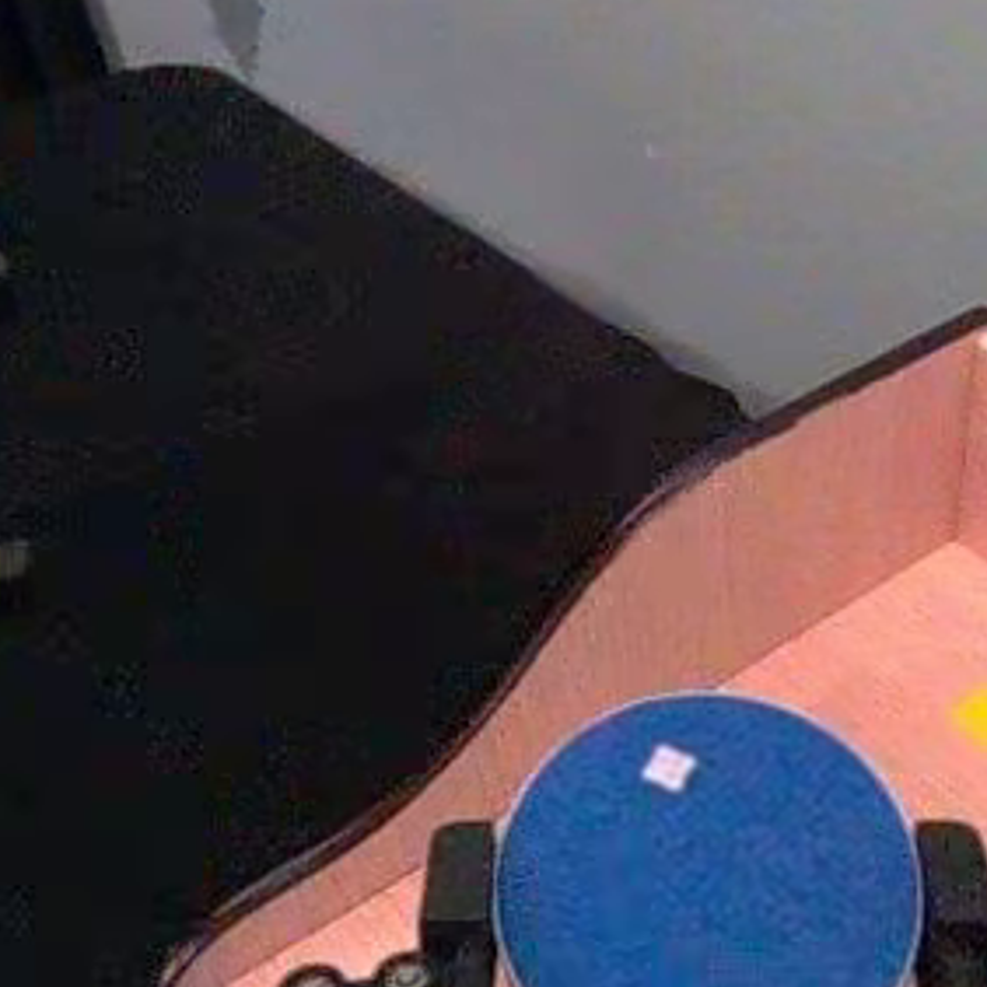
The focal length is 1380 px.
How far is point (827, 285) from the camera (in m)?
0.428
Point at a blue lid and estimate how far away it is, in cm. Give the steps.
Location: (712, 897)
Edge pixels: (495, 896), (918, 896)
Apparent span = 918 - 495 = 423 px
Real span ≈ 4.6 cm
Depth = focal length · real span / apparent span = 1380 · 4.6 / 423 = 15.0 cm
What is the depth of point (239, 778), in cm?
36.8
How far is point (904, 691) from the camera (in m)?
0.269
